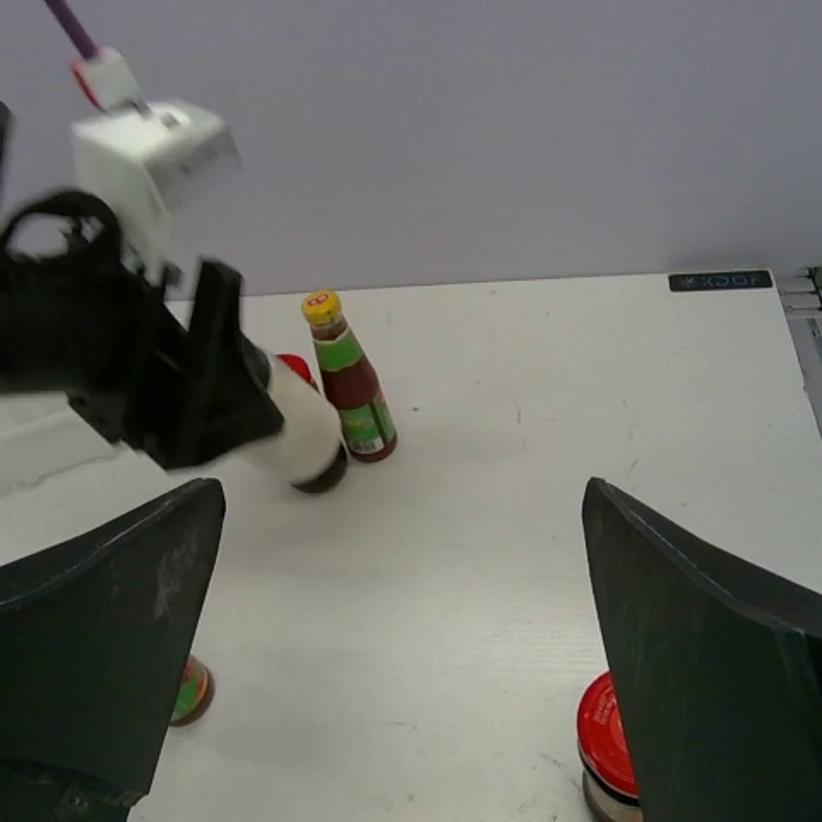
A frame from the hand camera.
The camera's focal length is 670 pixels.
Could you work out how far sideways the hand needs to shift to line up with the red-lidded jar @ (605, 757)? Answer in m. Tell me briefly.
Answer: Should be 0.096 m to the right.
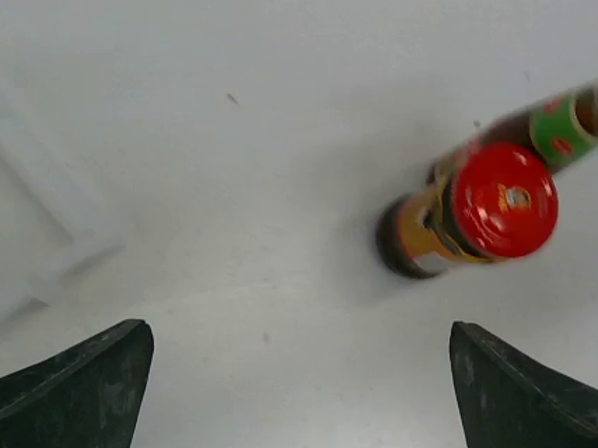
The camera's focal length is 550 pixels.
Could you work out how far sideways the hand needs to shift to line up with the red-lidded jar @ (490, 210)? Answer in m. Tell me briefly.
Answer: Should be 0.098 m to the right.
